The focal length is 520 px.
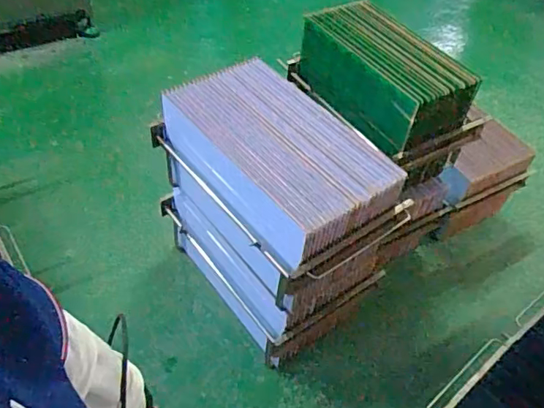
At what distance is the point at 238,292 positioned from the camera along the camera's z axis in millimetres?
1798

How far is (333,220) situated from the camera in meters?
1.247

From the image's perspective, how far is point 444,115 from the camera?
159.8cm

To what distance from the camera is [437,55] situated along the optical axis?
63.91 inches

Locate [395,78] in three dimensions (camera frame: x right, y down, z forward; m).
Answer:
(0.393, -0.400, 1.664)

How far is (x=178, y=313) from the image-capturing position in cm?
182.5

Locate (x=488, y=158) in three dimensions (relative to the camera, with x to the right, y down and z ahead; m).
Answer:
(0.809, -0.171, 1.954)

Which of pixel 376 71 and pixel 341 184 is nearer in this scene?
pixel 341 184

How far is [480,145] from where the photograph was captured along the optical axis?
6.457 ft

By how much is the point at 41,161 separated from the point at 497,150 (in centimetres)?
190.8

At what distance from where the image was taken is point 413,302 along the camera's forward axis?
203.3cm

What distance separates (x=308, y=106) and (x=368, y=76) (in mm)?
333

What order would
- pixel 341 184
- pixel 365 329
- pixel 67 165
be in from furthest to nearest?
pixel 67 165 → pixel 365 329 → pixel 341 184

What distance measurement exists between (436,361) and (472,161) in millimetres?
740

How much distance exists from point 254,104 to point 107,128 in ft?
4.661

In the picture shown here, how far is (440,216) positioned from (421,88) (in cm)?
59.2

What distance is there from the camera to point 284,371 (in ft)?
5.631

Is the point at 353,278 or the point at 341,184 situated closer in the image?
the point at 341,184

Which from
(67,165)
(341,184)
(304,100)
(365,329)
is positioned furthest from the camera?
(67,165)

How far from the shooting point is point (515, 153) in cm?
203.6

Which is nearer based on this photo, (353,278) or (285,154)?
(285,154)

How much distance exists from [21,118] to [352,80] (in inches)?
64.45

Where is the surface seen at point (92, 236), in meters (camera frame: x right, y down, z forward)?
(-0.691, 0.125, 2.015)
